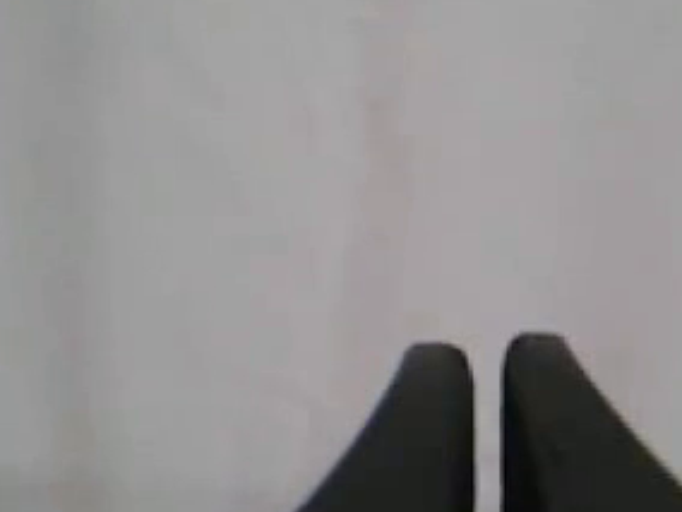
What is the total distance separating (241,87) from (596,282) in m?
0.261

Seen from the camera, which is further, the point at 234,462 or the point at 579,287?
the point at 234,462

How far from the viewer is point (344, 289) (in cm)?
77.9

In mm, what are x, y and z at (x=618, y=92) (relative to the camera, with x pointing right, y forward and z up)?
(174, 729, 102)

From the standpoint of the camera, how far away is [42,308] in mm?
815

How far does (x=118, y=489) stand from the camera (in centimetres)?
83.4

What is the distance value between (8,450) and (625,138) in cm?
46.3

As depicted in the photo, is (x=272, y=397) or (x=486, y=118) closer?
(x=486, y=118)

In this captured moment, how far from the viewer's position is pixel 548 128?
73.9 cm

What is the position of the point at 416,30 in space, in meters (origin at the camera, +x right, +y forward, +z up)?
(0.048, 0.740, 0.143)

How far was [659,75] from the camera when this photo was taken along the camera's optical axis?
2.372 feet

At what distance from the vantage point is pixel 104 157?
787 millimetres

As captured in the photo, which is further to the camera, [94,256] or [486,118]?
[94,256]

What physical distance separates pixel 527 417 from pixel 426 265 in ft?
2.201

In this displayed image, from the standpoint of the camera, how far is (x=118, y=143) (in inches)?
30.86

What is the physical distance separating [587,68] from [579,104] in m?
0.023

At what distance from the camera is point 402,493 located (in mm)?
87

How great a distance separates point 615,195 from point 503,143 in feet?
0.260

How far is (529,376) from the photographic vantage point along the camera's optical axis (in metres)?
0.106

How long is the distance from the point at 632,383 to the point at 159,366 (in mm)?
312

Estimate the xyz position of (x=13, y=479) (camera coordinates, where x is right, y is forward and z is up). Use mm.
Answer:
(-220, 844, -149)
